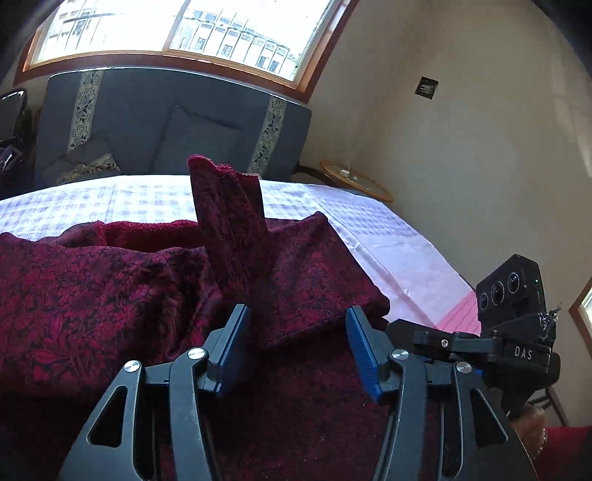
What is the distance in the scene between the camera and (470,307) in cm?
42.2

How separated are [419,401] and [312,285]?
190 millimetres

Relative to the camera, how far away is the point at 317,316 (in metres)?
0.211

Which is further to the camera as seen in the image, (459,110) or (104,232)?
(459,110)

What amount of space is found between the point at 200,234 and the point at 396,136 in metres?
1.869

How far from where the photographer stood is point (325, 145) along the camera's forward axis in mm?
1692

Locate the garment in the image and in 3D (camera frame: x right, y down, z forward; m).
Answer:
[110, 296], at (-0.138, 0.034, 0.125)

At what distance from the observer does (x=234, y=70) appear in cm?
95.3

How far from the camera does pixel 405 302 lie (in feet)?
1.100

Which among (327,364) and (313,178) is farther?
(313,178)

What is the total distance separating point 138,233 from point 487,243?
68.29 inches

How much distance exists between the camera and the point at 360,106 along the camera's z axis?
159.0 cm

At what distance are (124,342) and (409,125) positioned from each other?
6.589 ft

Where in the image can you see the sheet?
(92, 204)

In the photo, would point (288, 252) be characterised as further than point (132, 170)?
No

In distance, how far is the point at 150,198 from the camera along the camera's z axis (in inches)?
11.56

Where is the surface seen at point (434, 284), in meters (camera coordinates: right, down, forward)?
(0.301, 0.074, 0.431)

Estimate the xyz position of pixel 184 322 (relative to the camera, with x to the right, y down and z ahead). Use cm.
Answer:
(-8.0, 5.1, 14.3)

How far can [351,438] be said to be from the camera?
13.0 cm

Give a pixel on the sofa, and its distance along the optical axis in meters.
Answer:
(166,122), 0.801 meters
